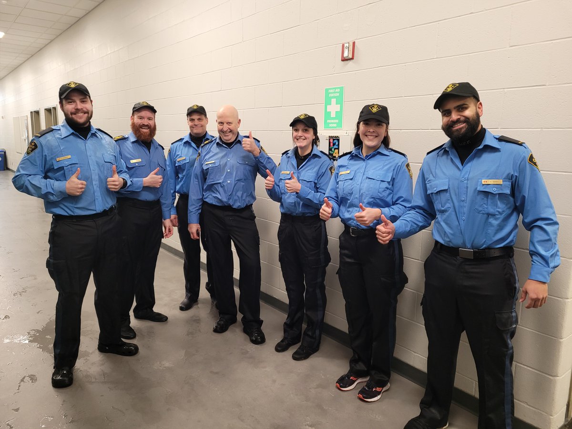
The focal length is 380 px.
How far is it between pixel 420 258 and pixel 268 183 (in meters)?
1.15

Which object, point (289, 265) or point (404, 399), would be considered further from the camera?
point (289, 265)

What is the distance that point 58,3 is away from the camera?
636 centimetres

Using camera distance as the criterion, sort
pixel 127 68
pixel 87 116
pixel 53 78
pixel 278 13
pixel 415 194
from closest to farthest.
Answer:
pixel 415 194 → pixel 87 116 → pixel 278 13 → pixel 127 68 → pixel 53 78

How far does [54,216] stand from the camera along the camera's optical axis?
2424 mm

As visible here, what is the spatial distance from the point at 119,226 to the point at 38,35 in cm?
834

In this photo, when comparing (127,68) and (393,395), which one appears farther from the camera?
(127,68)

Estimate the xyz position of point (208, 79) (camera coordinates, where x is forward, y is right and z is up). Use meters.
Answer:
(4.12, -0.83, 1.44)

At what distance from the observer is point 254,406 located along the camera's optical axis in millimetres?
2238

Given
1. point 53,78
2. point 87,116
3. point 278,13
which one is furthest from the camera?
point 53,78

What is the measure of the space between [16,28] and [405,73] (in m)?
8.86

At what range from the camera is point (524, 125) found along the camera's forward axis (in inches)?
74.8

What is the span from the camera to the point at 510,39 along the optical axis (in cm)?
190

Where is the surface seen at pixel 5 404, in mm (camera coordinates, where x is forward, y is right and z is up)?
(2207, -1611, -1093)

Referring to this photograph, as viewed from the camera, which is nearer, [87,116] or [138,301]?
[87,116]

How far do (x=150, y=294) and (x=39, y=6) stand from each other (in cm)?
612

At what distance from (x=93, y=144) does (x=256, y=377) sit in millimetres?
1862

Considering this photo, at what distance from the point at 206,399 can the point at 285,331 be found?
84 centimetres

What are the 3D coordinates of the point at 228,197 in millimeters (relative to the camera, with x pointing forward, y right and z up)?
(2961, -446, 130)

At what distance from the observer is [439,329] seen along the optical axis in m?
1.94

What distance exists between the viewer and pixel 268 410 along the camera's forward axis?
2.21 meters

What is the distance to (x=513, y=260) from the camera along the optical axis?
1770 millimetres

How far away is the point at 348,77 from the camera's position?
2727 millimetres
